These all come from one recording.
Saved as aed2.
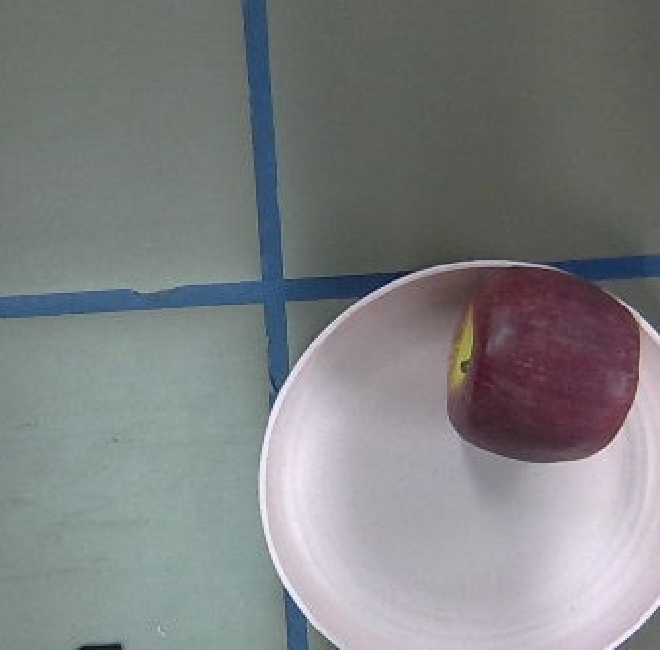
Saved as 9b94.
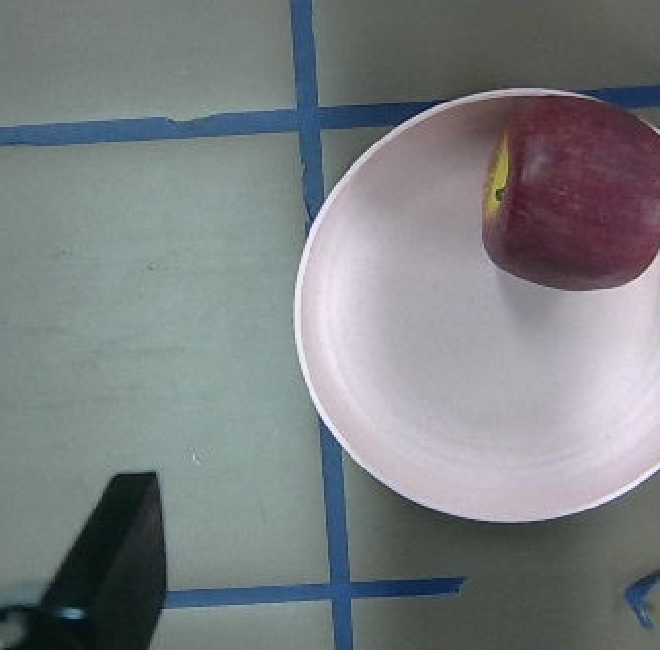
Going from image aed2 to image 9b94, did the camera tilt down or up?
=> Down
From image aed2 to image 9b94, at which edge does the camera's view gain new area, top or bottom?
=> Bottom
